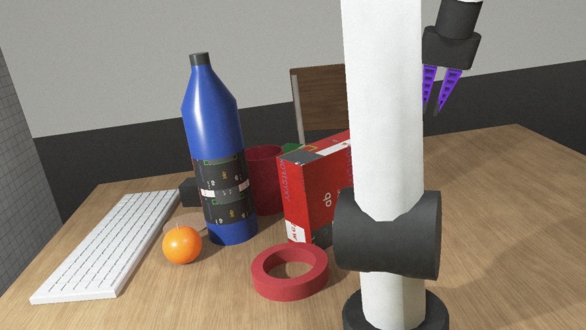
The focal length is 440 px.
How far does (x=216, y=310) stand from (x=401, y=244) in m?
0.295

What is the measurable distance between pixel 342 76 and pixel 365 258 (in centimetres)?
175.8

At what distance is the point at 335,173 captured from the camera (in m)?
0.664

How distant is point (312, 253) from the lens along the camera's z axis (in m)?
0.635

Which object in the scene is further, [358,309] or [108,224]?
[108,224]

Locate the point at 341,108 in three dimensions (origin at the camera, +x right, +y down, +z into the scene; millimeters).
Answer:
(237, -279, 2157)

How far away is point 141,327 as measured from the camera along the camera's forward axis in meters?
0.569

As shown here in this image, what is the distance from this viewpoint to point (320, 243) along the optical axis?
26.63 inches

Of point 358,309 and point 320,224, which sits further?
point 320,224

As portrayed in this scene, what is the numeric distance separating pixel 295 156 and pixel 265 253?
152 mm

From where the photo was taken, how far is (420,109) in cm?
39.5

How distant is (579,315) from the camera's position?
49.3cm

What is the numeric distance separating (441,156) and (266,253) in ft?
1.702

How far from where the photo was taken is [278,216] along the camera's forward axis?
2.659 feet

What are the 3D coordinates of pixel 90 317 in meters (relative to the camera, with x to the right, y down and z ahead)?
(-0.278, 0.209, 0.601)

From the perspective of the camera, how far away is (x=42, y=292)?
0.646 meters

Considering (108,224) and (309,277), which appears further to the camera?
(108,224)
